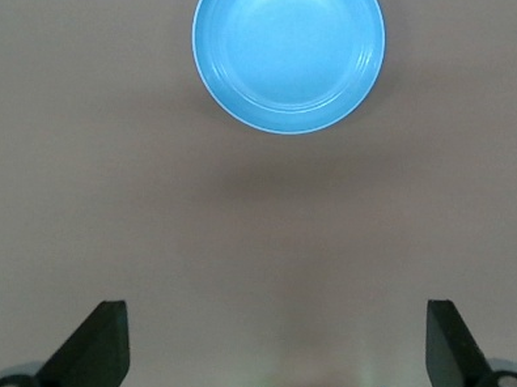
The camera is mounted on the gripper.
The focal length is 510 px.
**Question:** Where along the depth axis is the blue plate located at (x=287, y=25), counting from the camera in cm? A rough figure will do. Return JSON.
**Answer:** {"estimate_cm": 53}

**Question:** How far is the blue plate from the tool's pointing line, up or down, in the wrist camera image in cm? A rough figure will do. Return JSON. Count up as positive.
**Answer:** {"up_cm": 13}

